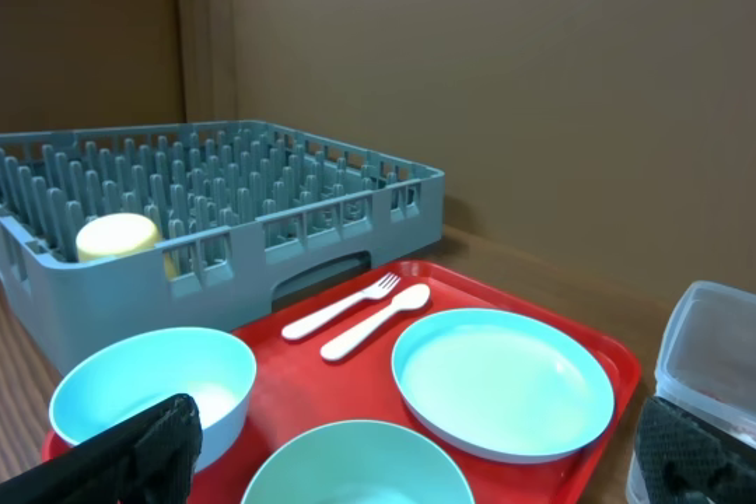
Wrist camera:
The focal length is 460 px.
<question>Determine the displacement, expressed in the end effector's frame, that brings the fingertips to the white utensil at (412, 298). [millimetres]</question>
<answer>Move the gripper 9 millimetres to the left, 182 millimetres down and 357 millimetres forward.</answer>
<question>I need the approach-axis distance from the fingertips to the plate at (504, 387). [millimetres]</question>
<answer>Roughly 232 millimetres ahead of the tips.</answer>
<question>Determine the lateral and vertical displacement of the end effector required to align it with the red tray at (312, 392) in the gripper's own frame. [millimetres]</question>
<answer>To center the red tray at (312, 392) on the tool axis, the gripper moves 86 millimetres to the left and 184 millimetres down.</answer>
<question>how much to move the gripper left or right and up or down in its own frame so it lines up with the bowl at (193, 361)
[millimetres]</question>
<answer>To center the bowl at (193, 361) on the tool axis, the gripper moves 172 millimetres to the left and 149 millimetres down.</answer>
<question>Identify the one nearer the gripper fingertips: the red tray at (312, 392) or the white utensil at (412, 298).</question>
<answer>I'd say the red tray.</answer>
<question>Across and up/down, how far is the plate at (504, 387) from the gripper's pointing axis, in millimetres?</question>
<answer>In the gripper's own frame, pointing the fingers straight at the plate at (504, 387) calls for a shift of 72 millimetres to the right and 195 millimetres down.</answer>
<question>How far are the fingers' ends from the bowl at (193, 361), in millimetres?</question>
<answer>Approximately 307 millimetres.</answer>
